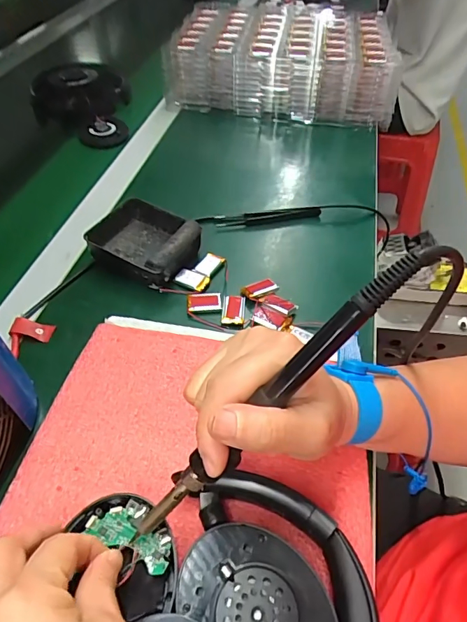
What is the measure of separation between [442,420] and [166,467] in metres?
0.19

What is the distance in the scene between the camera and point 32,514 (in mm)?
275

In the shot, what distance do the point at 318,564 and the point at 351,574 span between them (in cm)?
2.9

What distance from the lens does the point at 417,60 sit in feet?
3.52

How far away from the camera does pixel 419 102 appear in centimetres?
118.1

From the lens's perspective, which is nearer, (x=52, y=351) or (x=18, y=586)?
(x=18, y=586)

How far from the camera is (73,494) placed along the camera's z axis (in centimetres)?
28.4

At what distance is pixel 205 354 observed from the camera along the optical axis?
1.179 feet

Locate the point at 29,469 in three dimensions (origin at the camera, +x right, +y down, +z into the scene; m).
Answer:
(-0.137, 0.107, 0.295)

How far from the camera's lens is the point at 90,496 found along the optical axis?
11.14 inches

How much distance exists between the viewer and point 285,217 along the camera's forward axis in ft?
1.64

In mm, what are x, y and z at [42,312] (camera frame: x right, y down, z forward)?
(-174, 2, 400)

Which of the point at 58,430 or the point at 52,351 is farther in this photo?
the point at 52,351

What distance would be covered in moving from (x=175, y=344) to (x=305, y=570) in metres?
0.19

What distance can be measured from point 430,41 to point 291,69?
0.63 metres

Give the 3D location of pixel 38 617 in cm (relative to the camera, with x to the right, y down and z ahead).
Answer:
(-7.4, 11.6, 16.6)

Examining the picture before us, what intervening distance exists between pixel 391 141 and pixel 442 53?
0.25 metres

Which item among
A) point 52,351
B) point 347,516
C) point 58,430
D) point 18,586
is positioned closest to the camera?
point 18,586

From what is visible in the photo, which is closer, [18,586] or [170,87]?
[18,586]

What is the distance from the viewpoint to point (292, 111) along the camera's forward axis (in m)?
0.66

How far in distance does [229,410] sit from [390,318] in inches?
18.47

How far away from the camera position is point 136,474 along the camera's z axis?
0.29 meters

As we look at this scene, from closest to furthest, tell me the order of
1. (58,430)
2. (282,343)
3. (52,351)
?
(282,343) → (58,430) → (52,351)
